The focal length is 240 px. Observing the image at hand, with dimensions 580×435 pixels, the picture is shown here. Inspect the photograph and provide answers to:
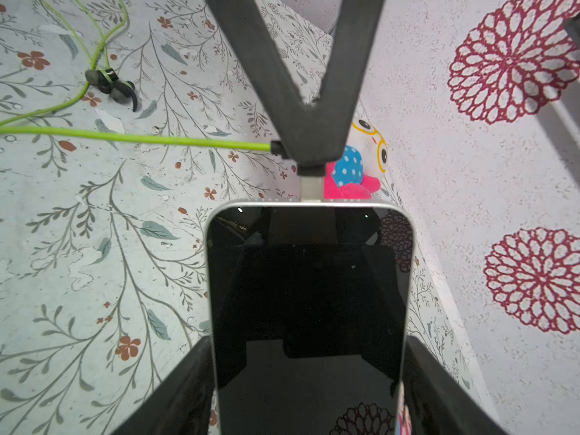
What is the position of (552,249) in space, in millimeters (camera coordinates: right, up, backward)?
(461, -53, -387)

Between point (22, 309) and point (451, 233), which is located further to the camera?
point (451, 233)

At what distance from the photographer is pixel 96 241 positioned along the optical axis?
211 millimetres

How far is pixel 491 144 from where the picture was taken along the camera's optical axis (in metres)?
0.449

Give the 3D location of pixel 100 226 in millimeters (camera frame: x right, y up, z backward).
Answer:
(-157, -7, -216)

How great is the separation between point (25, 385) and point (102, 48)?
29.1 cm

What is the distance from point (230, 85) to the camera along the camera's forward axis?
1.215 feet

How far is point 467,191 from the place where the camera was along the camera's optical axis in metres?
0.484

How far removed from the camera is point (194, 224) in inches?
10.30

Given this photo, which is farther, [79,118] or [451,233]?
[451,233]

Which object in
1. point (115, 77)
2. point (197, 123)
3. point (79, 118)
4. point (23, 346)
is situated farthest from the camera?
point (197, 123)

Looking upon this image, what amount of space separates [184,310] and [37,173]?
0.152 m

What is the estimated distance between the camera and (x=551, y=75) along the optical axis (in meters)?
0.379

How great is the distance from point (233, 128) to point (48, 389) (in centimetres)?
28.7

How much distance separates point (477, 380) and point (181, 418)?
61.0 centimetres

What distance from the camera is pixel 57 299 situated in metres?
0.186

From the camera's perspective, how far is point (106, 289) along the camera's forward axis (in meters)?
0.203

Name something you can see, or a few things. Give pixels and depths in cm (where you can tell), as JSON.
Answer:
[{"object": "earphones", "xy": [133, 137], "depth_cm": 25.8}, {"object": "phone", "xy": [305, 301]}, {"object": "counter", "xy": [39, 264], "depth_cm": 18.8}]
